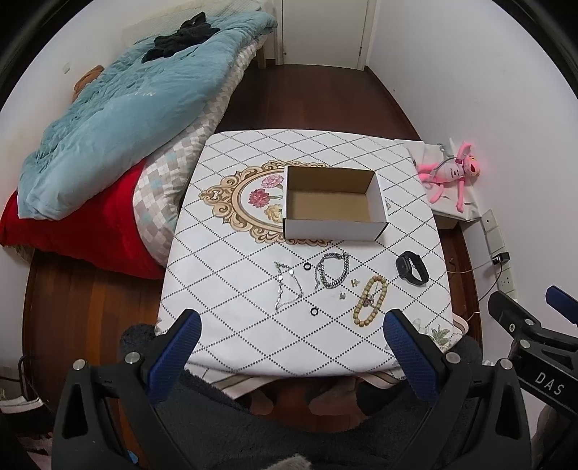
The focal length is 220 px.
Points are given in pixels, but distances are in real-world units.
d(the spot at [149, 366], the spot at [367, 293]) ... 352 millimetres
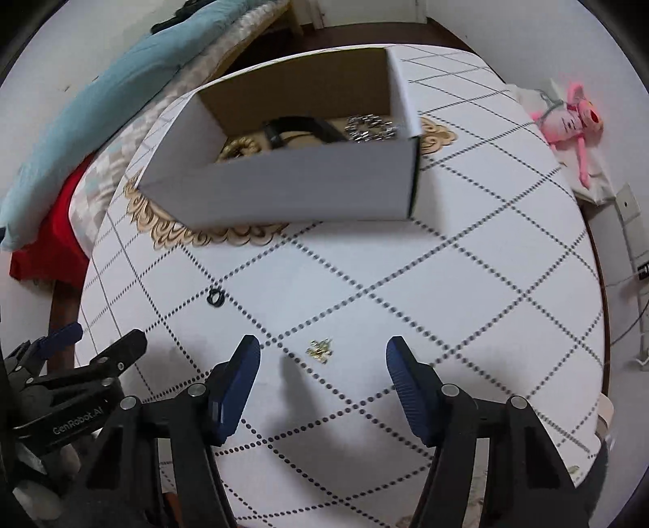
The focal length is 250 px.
d(the spot at [349, 72], the spot at [448, 121]) ... 98 millimetres
